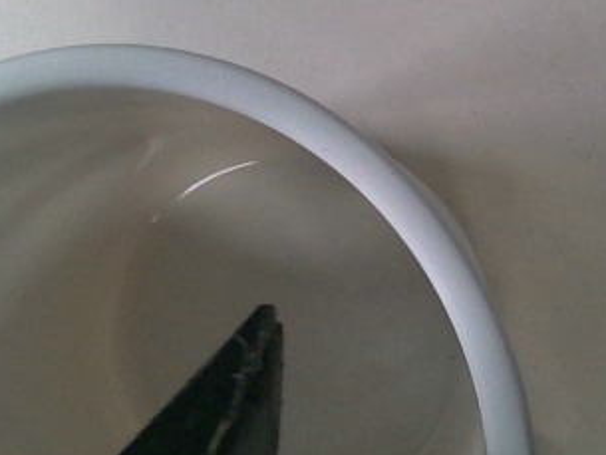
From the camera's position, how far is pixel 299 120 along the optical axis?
0.274 feet

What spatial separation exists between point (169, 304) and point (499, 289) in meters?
0.070

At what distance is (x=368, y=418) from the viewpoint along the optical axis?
0.167 meters

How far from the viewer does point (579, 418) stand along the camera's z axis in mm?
158

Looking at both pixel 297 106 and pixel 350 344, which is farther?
pixel 350 344

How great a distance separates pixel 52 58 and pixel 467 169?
95 millimetres

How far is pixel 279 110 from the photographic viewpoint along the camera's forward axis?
0.275 feet

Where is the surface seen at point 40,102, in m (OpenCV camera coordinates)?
(-0.030, -0.015, 0.095)

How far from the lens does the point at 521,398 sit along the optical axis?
3.15 inches

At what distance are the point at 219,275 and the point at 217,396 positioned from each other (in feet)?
0.300

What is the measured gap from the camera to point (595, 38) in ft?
0.506

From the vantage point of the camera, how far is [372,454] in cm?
16.7

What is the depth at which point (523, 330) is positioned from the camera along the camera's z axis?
0.160 meters

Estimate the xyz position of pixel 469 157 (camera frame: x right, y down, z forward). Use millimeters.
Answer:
(35, -14, 161)

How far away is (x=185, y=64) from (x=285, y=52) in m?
0.086

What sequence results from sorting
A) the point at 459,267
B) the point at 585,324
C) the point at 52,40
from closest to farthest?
1. the point at 459,267
2. the point at 585,324
3. the point at 52,40

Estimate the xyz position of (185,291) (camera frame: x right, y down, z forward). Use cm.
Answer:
(-2.5, 1.3, 17.6)

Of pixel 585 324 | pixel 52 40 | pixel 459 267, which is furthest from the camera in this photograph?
pixel 52 40

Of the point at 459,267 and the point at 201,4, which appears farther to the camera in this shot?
the point at 201,4

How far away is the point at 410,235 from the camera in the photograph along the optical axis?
0.268 feet

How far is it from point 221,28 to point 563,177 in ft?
0.262

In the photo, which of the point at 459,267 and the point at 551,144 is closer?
the point at 459,267
